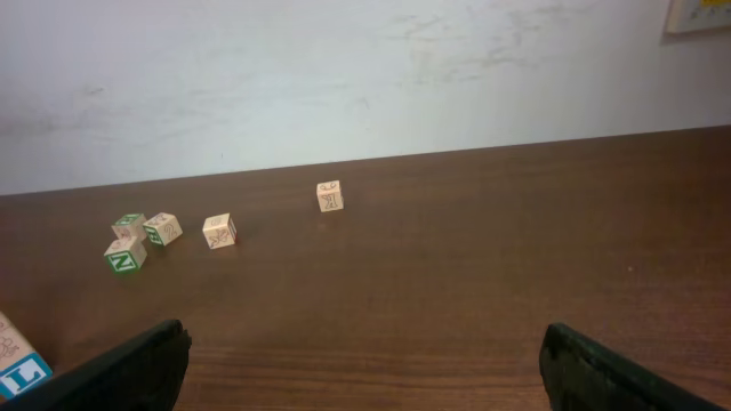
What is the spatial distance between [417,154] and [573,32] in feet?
0.91

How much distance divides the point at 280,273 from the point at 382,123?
31.3 centimetres

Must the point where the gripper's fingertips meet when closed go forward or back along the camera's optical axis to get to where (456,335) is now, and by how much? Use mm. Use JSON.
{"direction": "forward", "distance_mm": 201}

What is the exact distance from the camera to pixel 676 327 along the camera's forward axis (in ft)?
0.90

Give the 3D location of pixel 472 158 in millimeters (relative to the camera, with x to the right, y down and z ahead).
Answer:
(171, -72, 576)

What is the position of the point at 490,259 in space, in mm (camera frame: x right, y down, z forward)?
(128, 55, 370)

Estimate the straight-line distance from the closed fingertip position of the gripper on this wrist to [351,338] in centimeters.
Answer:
22.9

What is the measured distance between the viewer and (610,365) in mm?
70

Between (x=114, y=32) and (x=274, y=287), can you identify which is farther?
(x=114, y=32)

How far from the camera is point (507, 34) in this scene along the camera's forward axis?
1.701ft

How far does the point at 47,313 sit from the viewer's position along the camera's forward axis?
1.306ft

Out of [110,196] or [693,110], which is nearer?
[693,110]

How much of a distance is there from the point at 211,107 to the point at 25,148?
0.39 m

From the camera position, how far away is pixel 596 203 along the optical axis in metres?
0.42

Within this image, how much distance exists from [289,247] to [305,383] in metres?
0.19

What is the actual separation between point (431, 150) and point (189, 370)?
0.47 m

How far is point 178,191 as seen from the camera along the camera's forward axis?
2.077 ft

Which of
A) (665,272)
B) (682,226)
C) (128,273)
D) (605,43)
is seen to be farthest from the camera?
(605,43)

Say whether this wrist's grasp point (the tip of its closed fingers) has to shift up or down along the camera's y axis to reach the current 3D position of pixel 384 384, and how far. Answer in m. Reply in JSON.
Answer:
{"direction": "down", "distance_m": 0.096}

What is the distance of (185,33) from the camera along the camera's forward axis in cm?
55.8

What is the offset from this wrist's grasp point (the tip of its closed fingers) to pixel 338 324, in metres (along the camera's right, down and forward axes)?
(-0.020, 0.071, 0.229)

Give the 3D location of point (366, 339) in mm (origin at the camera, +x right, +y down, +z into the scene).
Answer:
(3, 112, 306)

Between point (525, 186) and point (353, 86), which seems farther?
point (353, 86)

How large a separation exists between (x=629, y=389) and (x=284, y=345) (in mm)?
287

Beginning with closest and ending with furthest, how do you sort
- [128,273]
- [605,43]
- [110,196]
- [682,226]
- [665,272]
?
1. [665,272]
2. [682,226]
3. [128,273]
4. [605,43]
5. [110,196]

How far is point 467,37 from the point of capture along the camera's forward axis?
1.723ft

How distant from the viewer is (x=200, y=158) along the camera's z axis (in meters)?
0.67
